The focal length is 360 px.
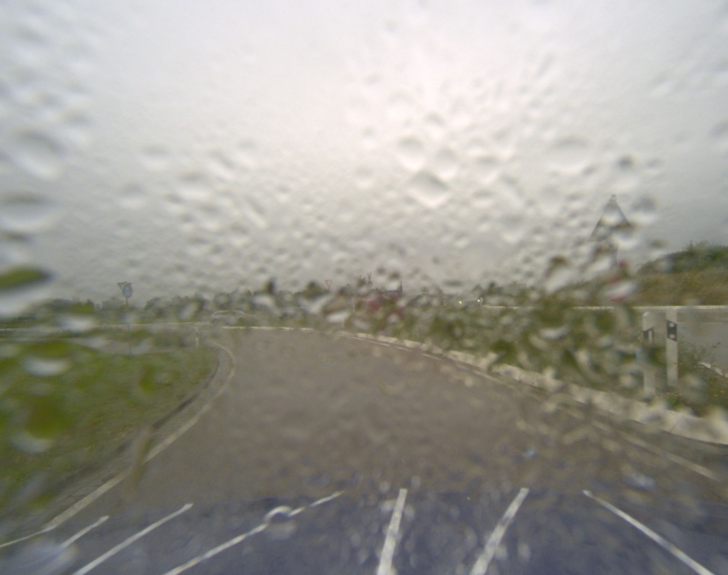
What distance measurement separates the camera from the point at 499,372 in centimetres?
695

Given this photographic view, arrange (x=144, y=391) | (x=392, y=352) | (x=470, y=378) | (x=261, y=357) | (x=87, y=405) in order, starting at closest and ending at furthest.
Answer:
(x=470, y=378), (x=87, y=405), (x=144, y=391), (x=392, y=352), (x=261, y=357)

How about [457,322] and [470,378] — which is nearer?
[470,378]

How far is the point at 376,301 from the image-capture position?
31809 millimetres

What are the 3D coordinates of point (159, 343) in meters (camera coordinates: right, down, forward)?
(-10.85, 3.10, 20.61)

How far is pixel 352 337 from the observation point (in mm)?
17493

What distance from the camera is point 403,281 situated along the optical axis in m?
37.7

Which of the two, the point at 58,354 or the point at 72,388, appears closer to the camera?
the point at 72,388

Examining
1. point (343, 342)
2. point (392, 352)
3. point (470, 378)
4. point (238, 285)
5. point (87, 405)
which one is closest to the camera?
point (470, 378)

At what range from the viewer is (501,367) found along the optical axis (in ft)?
23.6

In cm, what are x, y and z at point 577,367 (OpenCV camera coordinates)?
(335, 124, 517)

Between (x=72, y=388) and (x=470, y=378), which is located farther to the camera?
(x=72, y=388)

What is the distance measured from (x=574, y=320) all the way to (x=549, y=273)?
533cm

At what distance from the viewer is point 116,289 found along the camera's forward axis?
15639 millimetres

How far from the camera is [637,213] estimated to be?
540 centimetres

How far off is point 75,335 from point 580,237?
124 ft

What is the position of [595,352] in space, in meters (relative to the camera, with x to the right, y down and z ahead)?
(4.55, 1.27, 6.45)

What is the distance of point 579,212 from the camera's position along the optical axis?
5694 millimetres

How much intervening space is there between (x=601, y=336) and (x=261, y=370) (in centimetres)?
966

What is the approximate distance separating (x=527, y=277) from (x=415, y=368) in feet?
84.3

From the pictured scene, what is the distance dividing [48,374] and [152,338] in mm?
9740

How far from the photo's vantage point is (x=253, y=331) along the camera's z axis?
27633 mm

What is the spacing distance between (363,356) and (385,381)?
3.86 m
